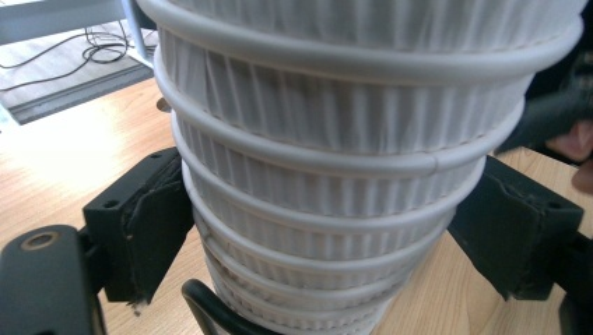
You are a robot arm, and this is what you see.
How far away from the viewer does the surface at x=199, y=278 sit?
24.1 cm
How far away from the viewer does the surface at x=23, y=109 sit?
140.6 cm
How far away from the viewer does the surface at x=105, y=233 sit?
6.6 cm
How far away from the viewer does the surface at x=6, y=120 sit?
129.2 cm
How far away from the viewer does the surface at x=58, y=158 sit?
32.3 cm
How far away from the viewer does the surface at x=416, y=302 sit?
24.0 cm
